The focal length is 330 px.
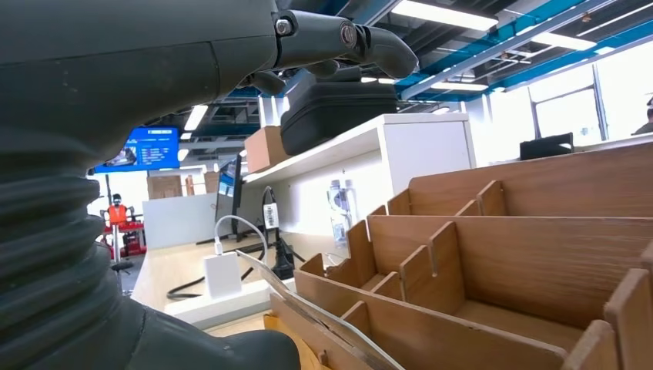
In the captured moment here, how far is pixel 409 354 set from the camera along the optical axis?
140mm

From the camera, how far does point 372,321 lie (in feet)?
0.523

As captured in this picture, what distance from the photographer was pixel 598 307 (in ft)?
0.442
